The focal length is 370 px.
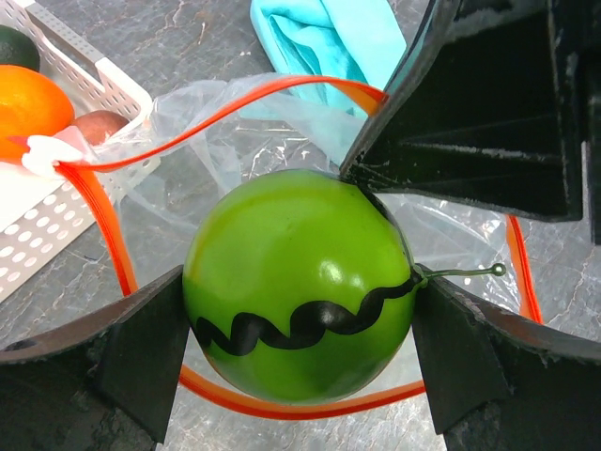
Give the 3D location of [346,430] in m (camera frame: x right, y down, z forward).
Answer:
(0.032, 0.164, 0.290)

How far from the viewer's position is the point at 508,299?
34.9 cm

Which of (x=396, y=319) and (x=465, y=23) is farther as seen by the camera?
(x=396, y=319)

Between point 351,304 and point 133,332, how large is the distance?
58 mm

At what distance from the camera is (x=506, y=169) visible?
0.100 meters

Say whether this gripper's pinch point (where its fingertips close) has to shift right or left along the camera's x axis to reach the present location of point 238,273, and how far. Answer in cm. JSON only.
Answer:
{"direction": "left", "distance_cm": 1.7}

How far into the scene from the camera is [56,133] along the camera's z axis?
0.295 meters

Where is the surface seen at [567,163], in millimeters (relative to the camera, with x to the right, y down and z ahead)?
(61, -14, 85)

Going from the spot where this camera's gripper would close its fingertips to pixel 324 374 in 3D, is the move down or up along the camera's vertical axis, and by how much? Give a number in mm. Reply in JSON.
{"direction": "down", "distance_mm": 25}

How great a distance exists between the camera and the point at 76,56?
30.1cm

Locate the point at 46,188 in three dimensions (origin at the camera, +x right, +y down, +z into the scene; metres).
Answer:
(-0.174, -0.024, 0.243)

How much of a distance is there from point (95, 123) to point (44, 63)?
0.414ft

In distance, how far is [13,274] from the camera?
0.906 feet

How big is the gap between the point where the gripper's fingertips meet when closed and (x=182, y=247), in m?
0.205

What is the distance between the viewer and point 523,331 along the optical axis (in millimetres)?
80

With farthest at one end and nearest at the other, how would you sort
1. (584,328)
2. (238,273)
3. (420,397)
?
(584,328) > (420,397) > (238,273)

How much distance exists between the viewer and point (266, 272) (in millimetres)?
104

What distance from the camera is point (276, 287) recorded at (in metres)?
0.103

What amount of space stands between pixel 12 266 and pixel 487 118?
12.59 inches

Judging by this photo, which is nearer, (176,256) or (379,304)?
(379,304)

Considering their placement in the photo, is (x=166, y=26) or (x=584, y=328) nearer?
(x=584, y=328)

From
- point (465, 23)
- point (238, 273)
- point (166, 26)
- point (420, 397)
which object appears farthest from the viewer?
point (166, 26)

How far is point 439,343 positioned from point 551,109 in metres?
0.071

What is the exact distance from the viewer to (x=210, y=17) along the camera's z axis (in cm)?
42.3

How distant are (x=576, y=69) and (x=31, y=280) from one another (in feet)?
1.207

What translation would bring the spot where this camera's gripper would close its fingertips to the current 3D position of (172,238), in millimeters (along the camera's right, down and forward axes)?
(-117, -7, 177)

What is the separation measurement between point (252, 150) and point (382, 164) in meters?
0.259
